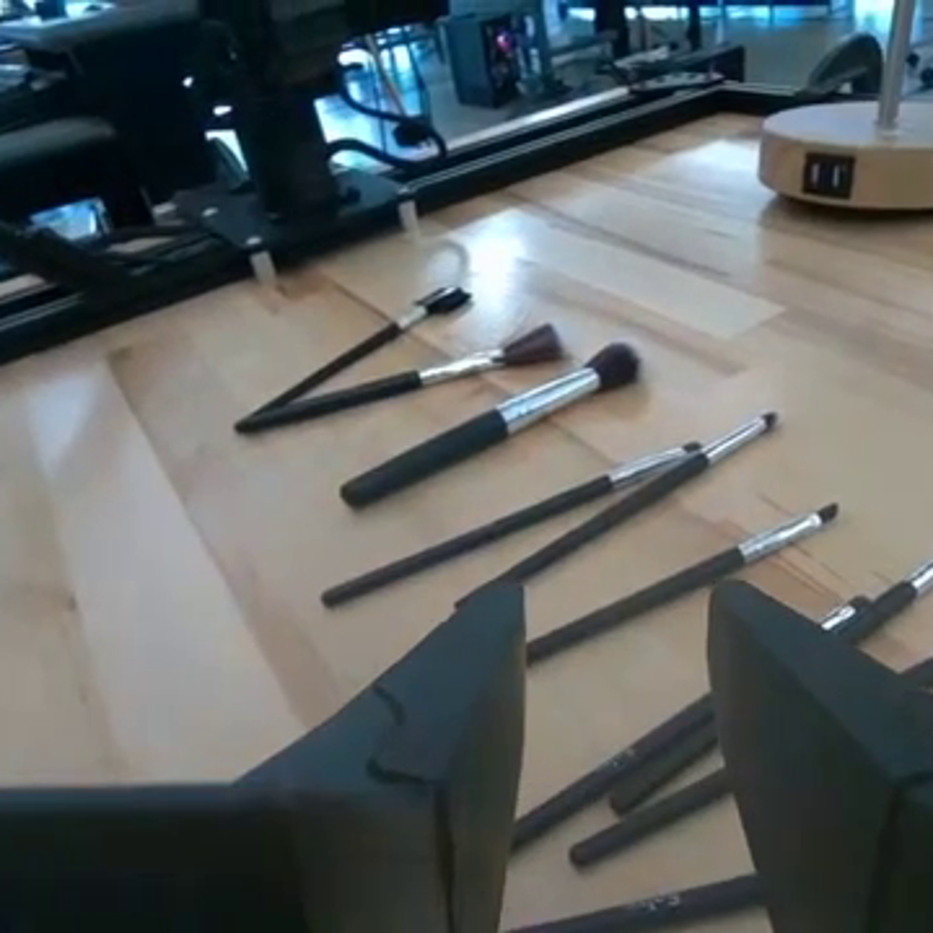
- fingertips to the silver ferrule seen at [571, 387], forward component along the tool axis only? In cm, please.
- 24.0 centimetres
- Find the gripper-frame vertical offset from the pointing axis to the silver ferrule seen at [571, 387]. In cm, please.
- 3.3 centimetres down
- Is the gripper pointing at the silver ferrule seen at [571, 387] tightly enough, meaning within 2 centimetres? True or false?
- false
